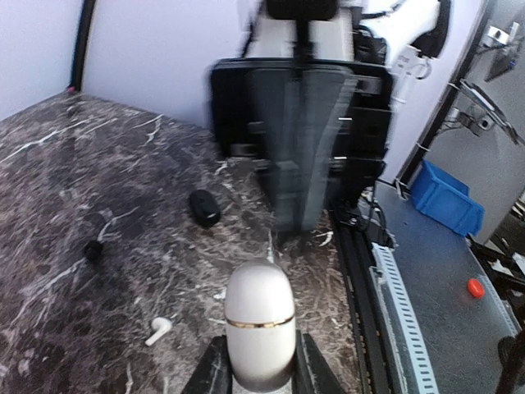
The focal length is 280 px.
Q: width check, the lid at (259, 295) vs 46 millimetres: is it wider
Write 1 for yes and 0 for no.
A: 0
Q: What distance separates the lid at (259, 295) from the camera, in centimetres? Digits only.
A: 8
